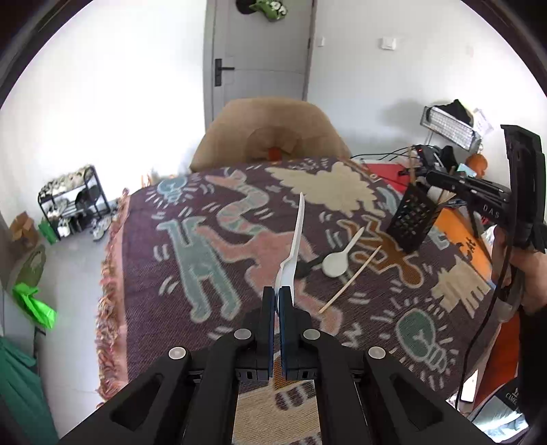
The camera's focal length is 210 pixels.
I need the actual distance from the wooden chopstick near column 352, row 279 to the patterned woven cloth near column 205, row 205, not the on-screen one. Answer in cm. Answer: about 31.7 cm
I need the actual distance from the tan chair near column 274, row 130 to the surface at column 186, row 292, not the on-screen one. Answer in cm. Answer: about 64.9 cm
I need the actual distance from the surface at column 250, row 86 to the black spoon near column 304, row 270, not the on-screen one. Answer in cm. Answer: about 164.9 cm
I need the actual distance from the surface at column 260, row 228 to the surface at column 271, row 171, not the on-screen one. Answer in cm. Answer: about 22.7 cm
